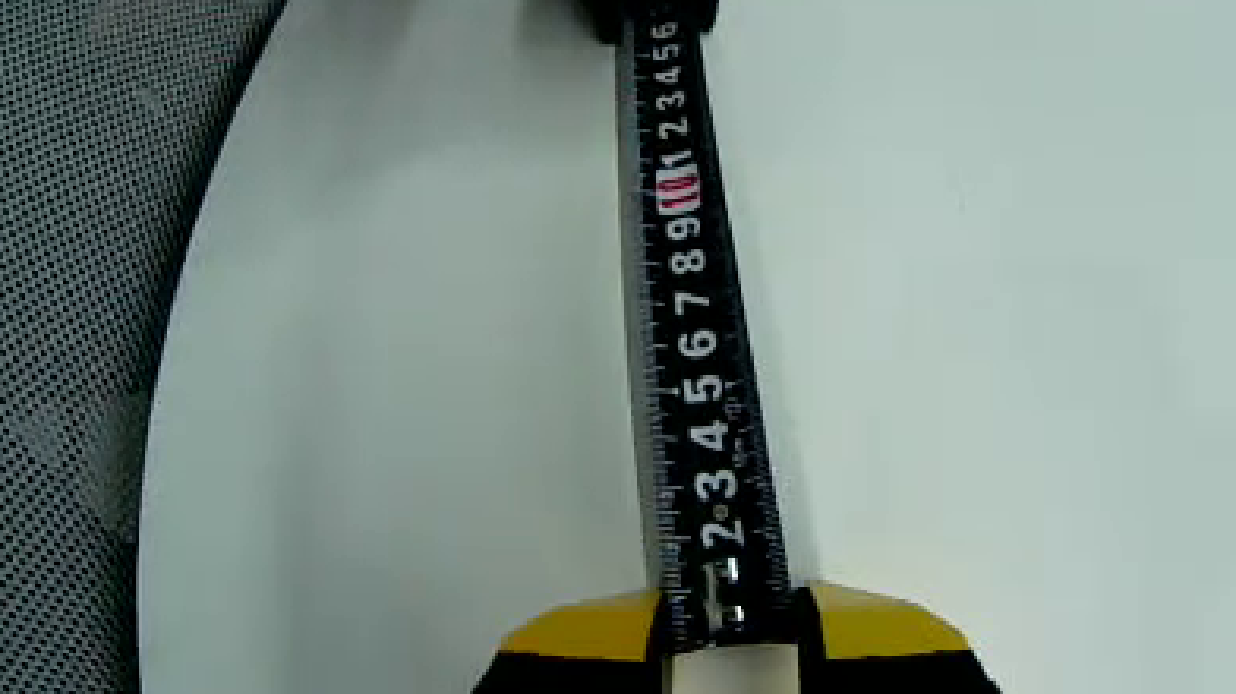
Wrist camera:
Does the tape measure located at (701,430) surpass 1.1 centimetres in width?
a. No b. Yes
b
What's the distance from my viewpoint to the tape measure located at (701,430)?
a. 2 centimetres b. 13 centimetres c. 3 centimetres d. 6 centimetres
b
